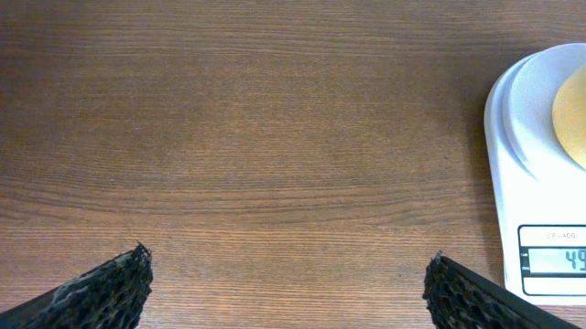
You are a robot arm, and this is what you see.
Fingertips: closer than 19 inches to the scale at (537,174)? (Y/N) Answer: Y
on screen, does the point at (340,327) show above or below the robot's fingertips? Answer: below
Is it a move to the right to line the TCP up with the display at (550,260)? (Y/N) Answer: Y
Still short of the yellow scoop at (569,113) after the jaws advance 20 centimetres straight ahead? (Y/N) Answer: N
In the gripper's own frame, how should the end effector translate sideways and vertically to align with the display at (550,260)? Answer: 20.7 centimetres right and 10.1 centimetres down
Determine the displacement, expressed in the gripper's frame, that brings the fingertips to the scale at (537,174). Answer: 20.0 centimetres right, 4.0 centimetres down and 14.3 centimetres forward
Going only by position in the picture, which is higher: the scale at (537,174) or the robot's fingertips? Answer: the scale at (537,174)
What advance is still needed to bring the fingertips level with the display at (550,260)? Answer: roughly 10.8 centimetres
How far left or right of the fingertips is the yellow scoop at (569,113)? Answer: 20.5 centimetres right
